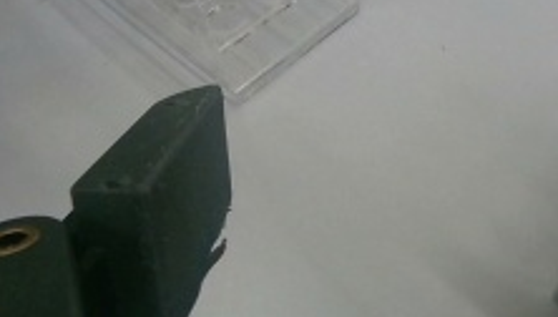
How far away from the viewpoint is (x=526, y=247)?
187 millimetres

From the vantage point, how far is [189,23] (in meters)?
0.28

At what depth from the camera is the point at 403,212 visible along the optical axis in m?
0.20

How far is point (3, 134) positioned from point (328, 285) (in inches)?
6.43

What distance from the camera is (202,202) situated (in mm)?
91

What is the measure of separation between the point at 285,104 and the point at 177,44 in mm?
69

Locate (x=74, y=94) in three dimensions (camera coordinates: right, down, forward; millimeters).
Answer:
(-93, -30, 269)

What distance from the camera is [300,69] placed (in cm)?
25.3

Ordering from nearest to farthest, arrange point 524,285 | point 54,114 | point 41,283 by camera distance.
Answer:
point 41,283, point 524,285, point 54,114

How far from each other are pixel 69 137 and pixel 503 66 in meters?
0.20

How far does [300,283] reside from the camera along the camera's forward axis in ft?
0.65

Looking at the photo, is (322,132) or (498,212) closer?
(498,212)

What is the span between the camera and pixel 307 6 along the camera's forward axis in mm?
270

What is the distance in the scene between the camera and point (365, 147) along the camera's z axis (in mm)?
223

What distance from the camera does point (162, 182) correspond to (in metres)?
0.08

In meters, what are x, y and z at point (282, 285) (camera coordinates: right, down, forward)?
(0.002, 0.045, 0.199)

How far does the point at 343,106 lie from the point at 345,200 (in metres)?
0.05

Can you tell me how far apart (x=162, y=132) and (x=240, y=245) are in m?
0.13

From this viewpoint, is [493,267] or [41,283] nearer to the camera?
[41,283]

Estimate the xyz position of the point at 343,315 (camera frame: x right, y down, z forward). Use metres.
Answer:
(0.022, 0.053, 0.188)

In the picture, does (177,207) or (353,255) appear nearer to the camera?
(177,207)

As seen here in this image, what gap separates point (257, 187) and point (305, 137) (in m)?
0.03

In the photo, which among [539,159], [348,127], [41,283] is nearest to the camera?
[41,283]
